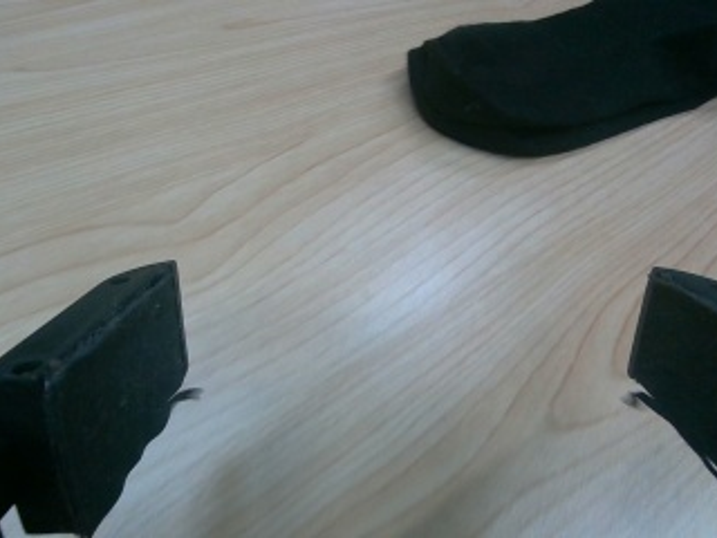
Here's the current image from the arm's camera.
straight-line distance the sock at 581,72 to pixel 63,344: 23.7 centimeters.
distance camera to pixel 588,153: 20.5 centimeters.
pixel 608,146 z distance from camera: 21.0 centimeters.
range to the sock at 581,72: 22.4 centimeters.
